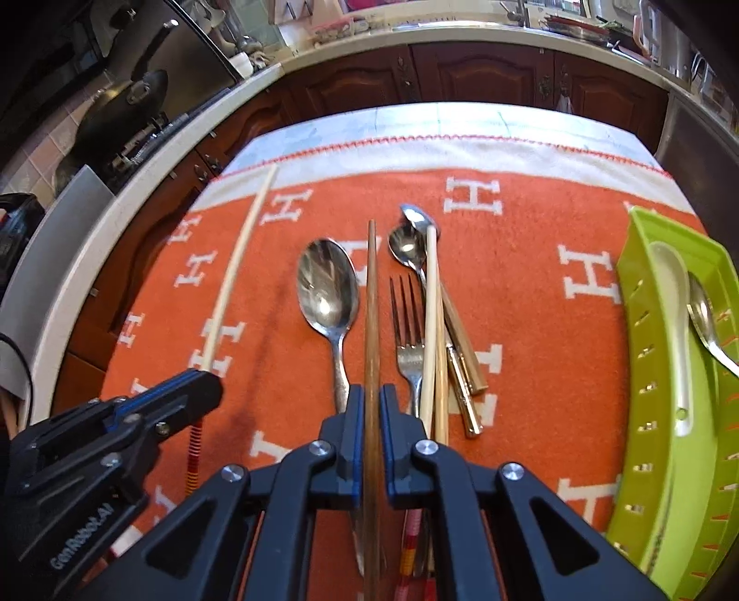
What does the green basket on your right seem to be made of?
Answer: It seems to be made of plastic.
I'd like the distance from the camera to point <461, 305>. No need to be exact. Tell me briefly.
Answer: The distance from the camera to point <461, 305> is 16 cm.
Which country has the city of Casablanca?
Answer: Morocco
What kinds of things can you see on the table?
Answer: Spoons, a fork, chopsticks, a green basket and a patterned cloth.
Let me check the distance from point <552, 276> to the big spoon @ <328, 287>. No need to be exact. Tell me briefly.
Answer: The vector from point <552, 276> to the big spoon @ <328, 287> has a length of 14 cm.
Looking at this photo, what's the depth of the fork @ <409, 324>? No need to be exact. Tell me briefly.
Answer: The distance between the lens and the fork @ <409, 324> is 16 cm.
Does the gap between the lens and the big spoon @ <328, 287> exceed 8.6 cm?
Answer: yes
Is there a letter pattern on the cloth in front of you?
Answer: Yes, the cloth has a repeated white letter H on it.
